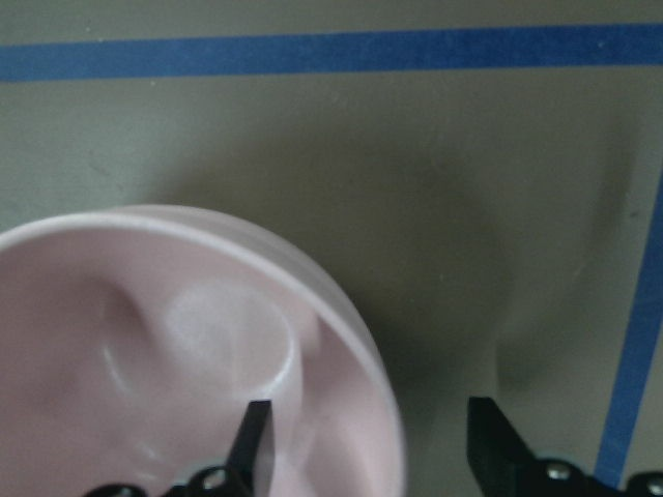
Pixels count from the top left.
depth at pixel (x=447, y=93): 130 mm
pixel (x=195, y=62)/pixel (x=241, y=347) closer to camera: Pixel (x=195, y=62)
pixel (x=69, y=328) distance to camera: 154 mm
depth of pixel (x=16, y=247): 107 mm
